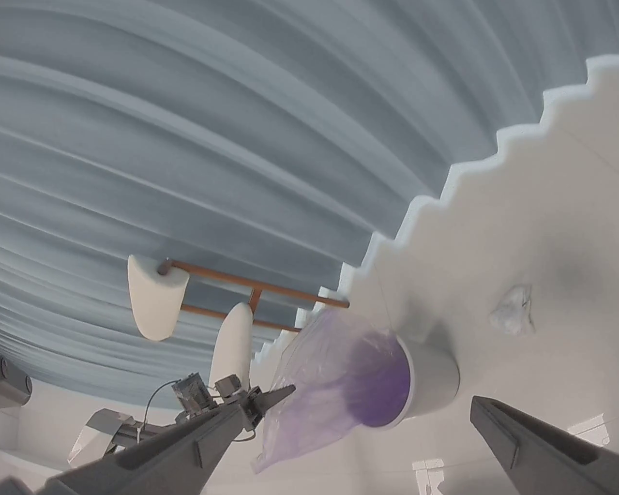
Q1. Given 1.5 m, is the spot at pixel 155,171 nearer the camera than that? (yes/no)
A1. yes

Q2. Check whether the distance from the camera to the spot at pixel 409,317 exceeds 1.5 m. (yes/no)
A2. no

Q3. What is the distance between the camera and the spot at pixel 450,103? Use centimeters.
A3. Looks like 51.8 cm.

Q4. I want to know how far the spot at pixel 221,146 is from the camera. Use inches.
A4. Roughly 23.6 in from the viewpoint.

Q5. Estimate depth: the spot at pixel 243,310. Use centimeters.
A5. It's roughly 78.0 cm from the lens.

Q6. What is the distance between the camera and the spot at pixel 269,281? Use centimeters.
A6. Maybe 99.3 cm.

